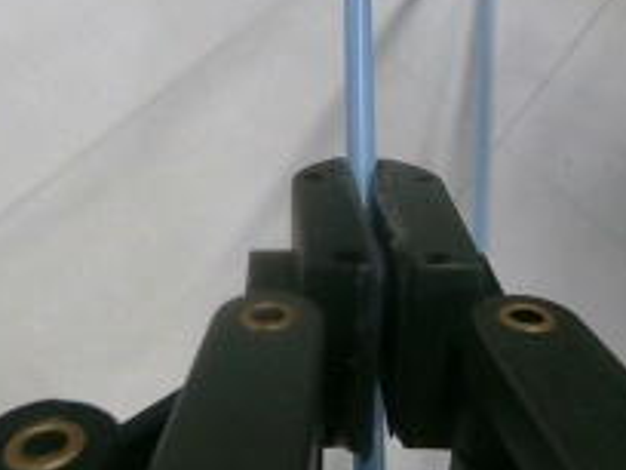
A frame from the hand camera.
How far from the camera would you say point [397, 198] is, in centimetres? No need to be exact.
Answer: 11
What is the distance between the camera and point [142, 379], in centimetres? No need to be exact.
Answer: 17
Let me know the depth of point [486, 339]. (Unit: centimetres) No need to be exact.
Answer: 8
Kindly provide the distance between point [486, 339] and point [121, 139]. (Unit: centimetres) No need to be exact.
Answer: 15
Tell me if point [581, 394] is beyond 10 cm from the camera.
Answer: no
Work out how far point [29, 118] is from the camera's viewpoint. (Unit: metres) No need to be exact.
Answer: 0.19
